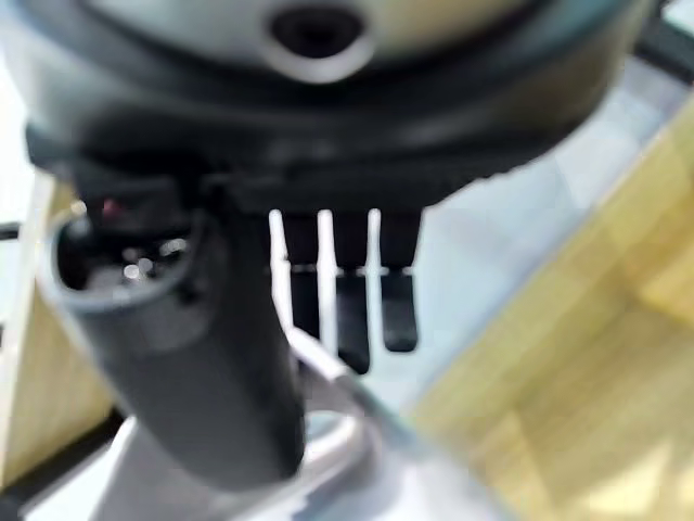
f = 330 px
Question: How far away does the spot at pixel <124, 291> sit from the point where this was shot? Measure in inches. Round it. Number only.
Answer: 2

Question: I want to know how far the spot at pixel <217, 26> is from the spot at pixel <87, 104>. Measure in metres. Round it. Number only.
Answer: 0.02

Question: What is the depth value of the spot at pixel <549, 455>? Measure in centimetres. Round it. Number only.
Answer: 28

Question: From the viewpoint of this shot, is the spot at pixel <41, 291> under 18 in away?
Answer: yep

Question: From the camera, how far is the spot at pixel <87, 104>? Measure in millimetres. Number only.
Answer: 45

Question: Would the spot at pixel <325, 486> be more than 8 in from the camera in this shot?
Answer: nope

